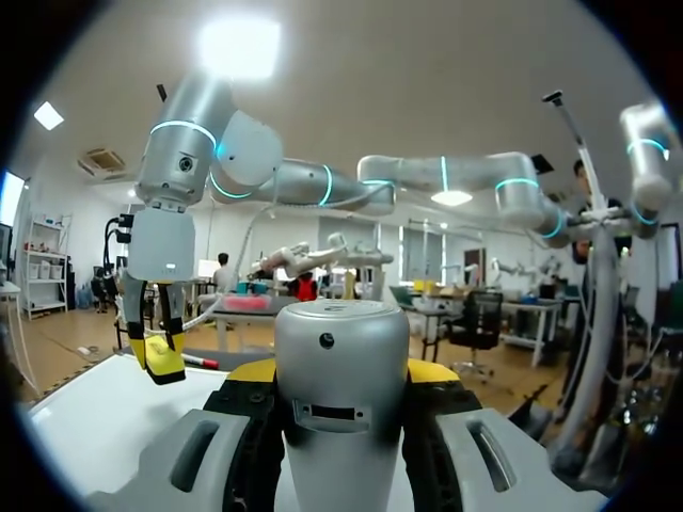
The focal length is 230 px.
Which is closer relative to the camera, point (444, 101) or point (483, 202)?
point (444, 101)

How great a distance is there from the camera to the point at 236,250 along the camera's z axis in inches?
173.02

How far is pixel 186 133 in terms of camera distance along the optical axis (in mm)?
170

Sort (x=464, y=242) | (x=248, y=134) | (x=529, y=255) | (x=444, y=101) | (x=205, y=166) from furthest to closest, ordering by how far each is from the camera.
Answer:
(x=464, y=242) → (x=529, y=255) → (x=444, y=101) → (x=248, y=134) → (x=205, y=166)

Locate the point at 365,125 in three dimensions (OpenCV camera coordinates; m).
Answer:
(0.206, -1.547, 2.174)

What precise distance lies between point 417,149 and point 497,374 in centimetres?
287.1

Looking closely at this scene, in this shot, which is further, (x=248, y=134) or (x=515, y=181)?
(x=515, y=181)

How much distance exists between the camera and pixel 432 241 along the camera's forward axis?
4930 mm

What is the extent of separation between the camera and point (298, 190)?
423mm

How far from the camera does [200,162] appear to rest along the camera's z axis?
0.198 meters

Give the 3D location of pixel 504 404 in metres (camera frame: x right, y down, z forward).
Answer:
(1.263, 1.131, 1.220)

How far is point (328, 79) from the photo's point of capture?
4.884ft

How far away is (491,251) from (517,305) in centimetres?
263.8

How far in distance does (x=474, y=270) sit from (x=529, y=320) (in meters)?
2.511

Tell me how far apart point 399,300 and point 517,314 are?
2.279 m

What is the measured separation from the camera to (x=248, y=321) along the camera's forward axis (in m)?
1.221

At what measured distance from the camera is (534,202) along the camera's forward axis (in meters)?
0.383

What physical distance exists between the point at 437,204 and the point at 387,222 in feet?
4.131

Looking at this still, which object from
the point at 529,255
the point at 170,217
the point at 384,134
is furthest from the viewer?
the point at 529,255

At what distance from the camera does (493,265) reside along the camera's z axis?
10.292 ft

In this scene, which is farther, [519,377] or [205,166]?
[519,377]

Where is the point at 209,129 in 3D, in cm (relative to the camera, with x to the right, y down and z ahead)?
(-16.4, -16.1, 19.8)

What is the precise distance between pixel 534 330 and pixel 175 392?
12.448ft
